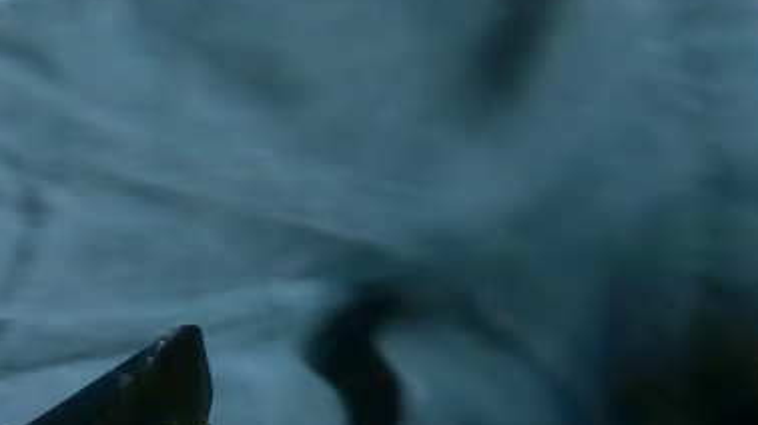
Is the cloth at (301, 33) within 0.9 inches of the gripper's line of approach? no
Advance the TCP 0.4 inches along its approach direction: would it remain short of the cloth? yes
